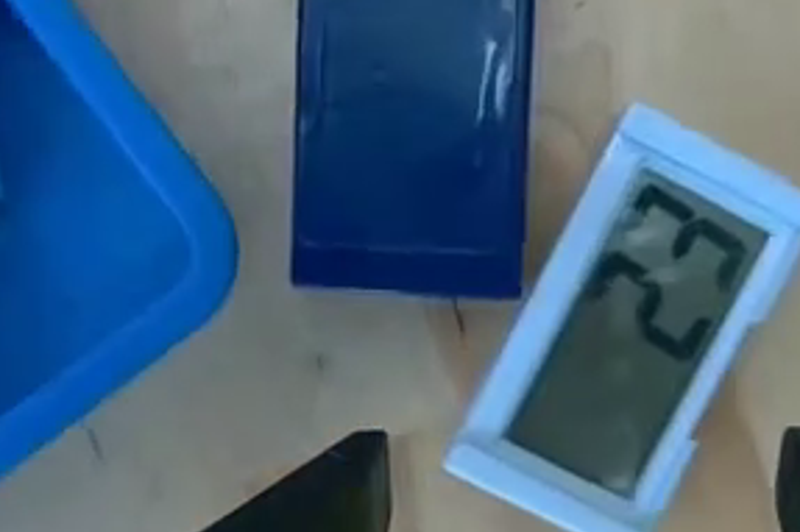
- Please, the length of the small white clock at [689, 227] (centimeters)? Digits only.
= 6.2
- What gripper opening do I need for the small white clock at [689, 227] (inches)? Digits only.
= 1.3
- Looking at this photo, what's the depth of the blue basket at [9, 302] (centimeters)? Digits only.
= 14.4
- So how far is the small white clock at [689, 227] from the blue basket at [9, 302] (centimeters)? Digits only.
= 10.9
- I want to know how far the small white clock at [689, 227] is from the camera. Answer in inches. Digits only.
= 5.4
